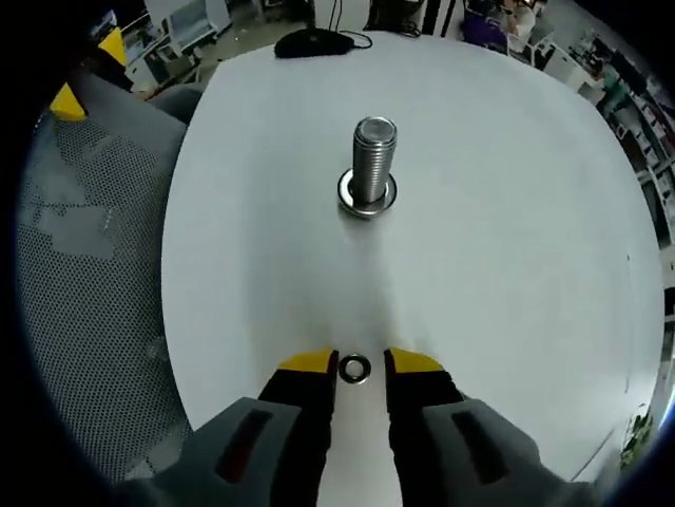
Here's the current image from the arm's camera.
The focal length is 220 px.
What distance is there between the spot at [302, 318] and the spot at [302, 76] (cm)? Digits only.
25.2
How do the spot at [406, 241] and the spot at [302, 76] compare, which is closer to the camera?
spot at [406, 241]
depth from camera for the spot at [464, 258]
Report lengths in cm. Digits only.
13.6
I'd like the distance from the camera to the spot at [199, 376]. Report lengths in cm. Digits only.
11.5
